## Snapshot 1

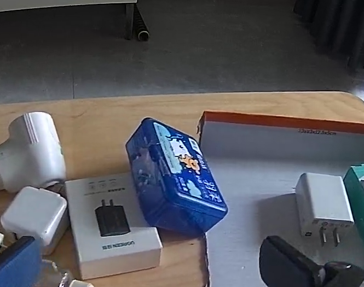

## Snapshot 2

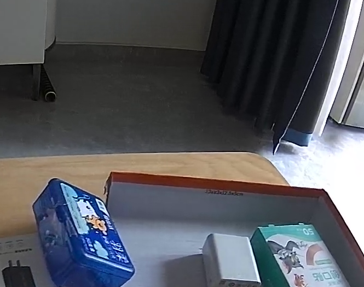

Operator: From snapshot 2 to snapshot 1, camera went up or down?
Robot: down
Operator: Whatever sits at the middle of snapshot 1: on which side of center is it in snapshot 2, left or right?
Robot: left
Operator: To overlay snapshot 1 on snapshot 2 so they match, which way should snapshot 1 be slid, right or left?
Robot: left
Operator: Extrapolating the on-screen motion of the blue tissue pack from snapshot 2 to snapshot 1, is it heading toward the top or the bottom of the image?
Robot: the top
